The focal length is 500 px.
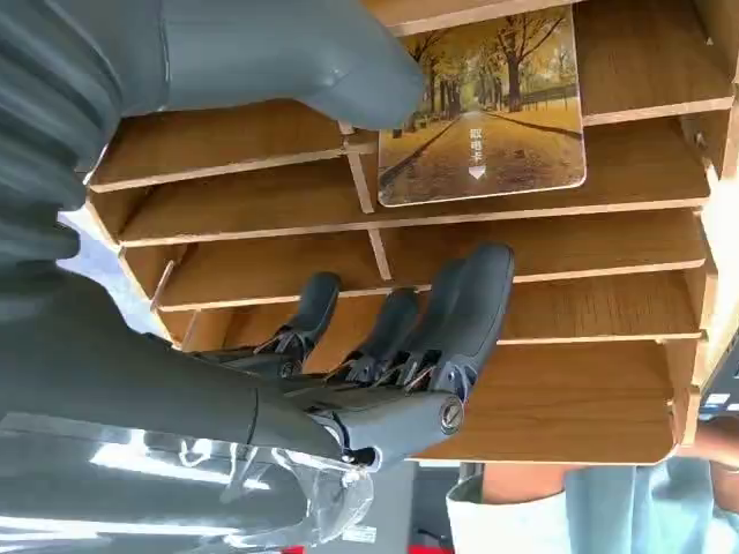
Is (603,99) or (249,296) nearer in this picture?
(603,99)

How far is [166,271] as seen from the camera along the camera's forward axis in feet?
0.714

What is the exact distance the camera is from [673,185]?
0.139 meters

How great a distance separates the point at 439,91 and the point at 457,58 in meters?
0.011

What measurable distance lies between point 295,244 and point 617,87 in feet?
0.419

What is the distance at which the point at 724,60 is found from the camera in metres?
0.125

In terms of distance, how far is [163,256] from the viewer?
0.710 feet

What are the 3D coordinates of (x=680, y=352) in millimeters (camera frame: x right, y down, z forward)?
(123, 30, 186)

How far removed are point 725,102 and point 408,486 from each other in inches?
40.70

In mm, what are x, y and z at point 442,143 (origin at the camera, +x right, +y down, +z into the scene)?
(21, -38, 141)

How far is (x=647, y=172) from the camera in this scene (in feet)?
0.473

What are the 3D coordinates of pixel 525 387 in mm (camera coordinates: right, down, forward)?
(70, 49, 216)

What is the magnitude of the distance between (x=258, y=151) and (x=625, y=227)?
0.400 feet

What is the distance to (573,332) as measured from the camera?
0.574 feet

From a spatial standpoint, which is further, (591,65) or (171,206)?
(171,206)

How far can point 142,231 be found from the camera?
199 mm

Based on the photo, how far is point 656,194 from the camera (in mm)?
139

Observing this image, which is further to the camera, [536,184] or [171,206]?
[171,206]

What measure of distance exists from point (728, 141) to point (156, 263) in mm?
207

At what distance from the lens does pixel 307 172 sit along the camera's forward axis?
186 mm

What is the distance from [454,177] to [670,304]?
0.096m
